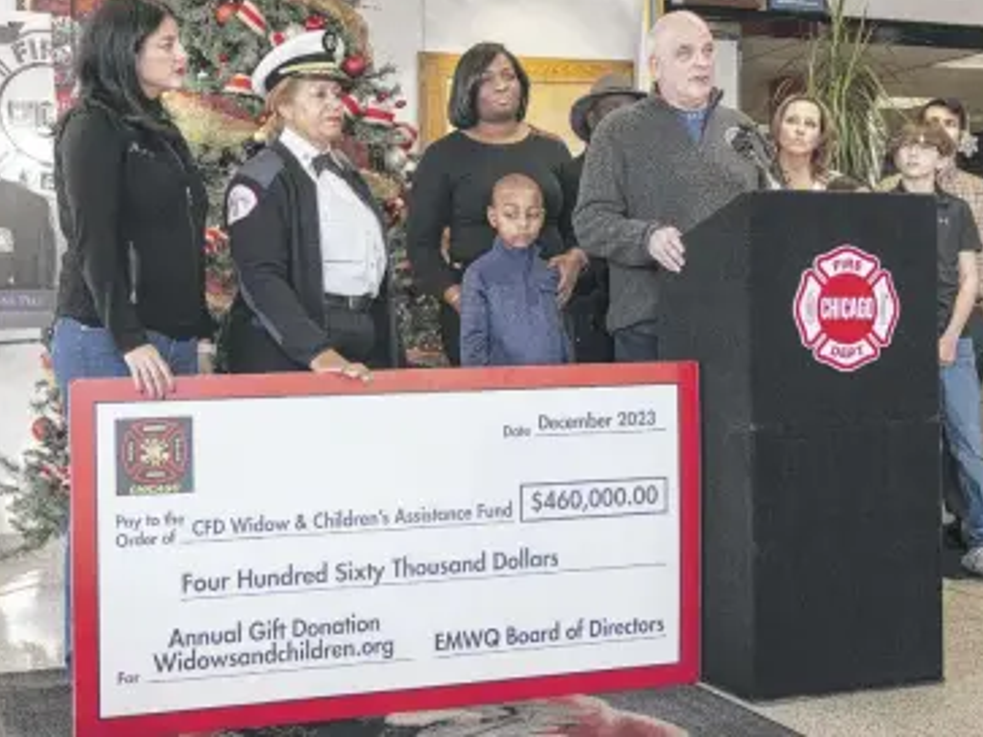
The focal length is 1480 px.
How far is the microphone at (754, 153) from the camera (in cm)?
318.6
